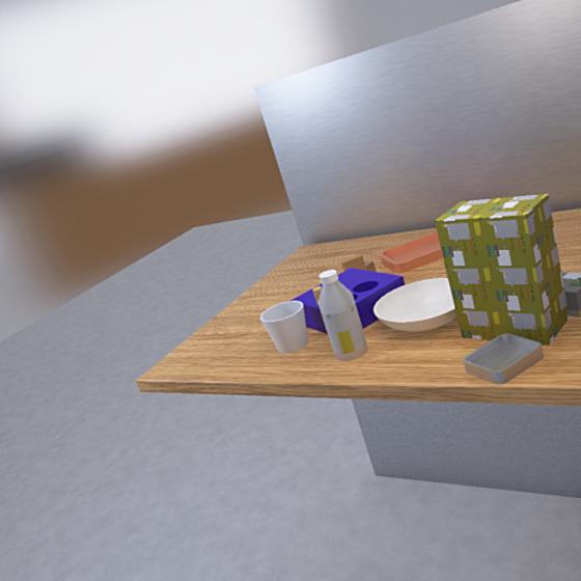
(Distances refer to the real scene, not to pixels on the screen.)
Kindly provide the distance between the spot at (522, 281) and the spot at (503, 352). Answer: 11.3 cm.
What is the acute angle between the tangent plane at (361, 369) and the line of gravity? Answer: 90 deg.
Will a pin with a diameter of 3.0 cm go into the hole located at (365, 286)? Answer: Yep.
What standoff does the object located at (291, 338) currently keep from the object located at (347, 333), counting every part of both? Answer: 7.1 cm.
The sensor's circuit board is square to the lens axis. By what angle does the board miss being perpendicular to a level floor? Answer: 19 deg.
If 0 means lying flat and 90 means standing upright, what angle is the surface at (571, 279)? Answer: 0 deg.
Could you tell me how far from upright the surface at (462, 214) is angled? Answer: 89 deg.
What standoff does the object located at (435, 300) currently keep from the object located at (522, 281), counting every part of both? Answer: 0.9 cm.
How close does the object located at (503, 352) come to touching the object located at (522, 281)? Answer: 0.7 cm.
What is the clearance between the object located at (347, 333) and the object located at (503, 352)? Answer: 19.7 cm.
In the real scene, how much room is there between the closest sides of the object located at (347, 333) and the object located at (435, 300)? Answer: 3.6 cm.
